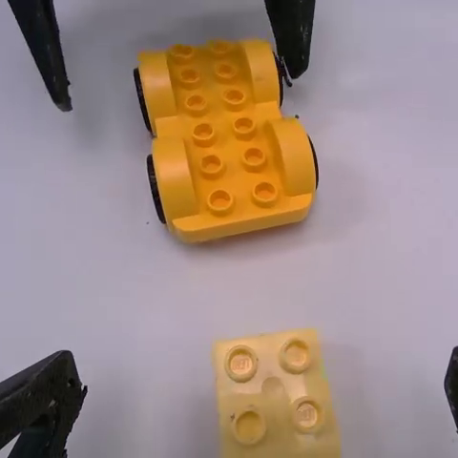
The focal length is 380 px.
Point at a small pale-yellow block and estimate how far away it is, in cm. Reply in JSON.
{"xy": [277, 399], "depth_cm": 10.3}
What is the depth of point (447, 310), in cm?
13.8
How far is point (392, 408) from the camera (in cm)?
12.2
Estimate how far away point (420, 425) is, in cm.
12.0
